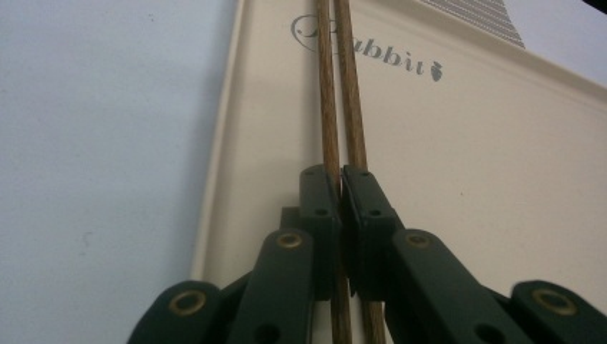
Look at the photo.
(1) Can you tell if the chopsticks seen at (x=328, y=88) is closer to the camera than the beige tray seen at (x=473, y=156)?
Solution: Yep.
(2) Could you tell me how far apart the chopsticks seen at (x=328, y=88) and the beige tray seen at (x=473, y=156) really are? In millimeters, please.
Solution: 92 mm.
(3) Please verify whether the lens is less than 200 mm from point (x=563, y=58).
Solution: Nope.
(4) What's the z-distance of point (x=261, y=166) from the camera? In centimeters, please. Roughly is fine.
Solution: 12 cm.
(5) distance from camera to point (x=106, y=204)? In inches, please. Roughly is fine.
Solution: 4 in.
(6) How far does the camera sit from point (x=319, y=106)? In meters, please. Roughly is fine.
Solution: 0.14 m.
